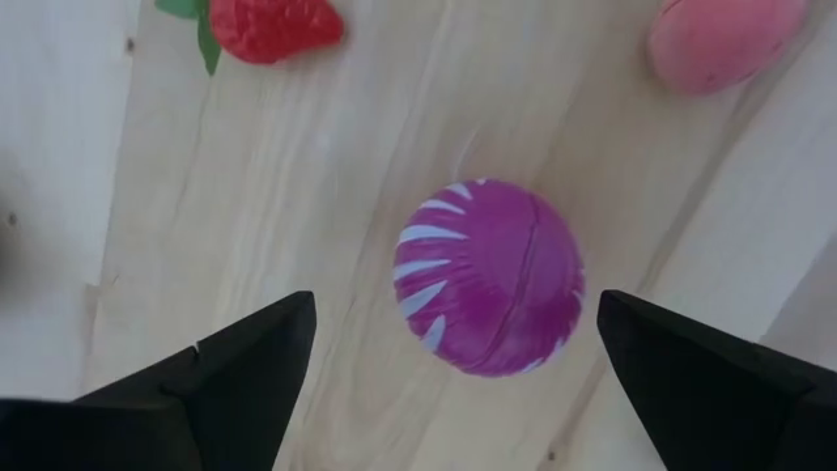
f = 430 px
The real-world width of the magenta striped ball at column 489, row 272 is close to 5 cm.
